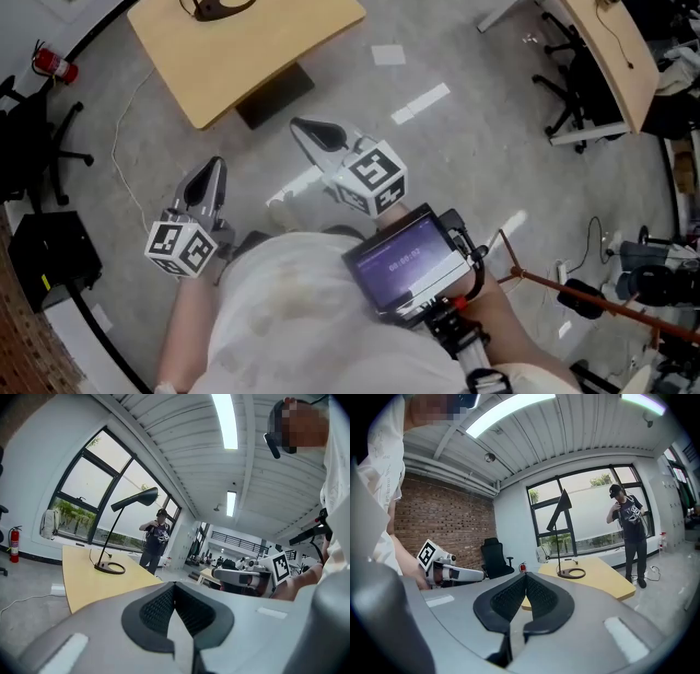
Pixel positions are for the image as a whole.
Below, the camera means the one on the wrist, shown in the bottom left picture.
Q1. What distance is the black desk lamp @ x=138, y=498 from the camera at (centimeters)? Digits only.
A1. 54

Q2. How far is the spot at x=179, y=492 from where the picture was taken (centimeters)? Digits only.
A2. 302

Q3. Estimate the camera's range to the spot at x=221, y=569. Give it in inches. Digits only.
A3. 7

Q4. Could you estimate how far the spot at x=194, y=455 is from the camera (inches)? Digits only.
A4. 64

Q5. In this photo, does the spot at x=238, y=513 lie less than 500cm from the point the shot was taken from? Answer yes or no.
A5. Yes.

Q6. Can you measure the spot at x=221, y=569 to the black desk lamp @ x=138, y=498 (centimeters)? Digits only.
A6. 57

